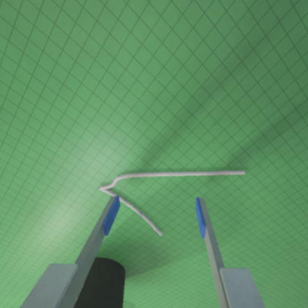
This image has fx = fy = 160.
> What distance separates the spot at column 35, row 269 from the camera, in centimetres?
Around 22.7 centimetres.
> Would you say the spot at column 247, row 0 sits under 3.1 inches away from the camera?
No.
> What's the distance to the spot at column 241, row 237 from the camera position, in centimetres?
Around 17.7 centimetres.
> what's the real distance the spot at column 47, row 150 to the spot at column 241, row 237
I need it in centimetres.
Around 22.3 centimetres.
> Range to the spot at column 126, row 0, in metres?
Around 0.106 metres.
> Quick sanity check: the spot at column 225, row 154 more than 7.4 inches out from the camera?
No.
